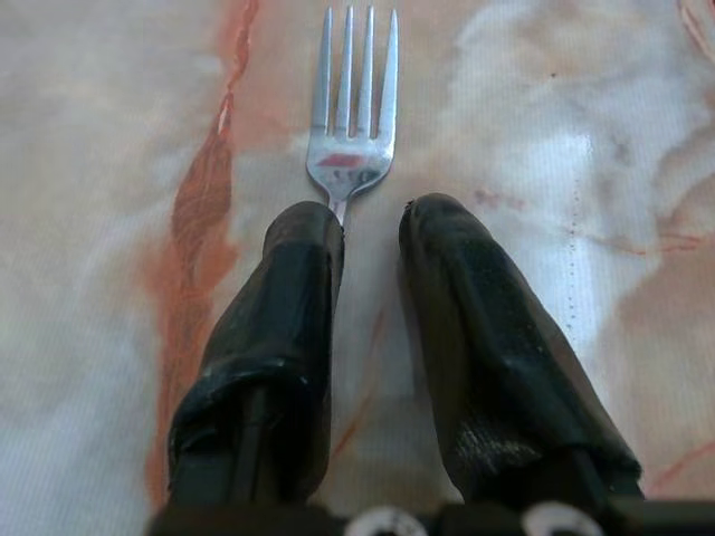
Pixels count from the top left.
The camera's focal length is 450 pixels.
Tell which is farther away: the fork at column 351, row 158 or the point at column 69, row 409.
The fork at column 351, row 158

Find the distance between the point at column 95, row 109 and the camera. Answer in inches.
5.2 inches

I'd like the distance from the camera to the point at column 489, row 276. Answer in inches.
2.6 inches

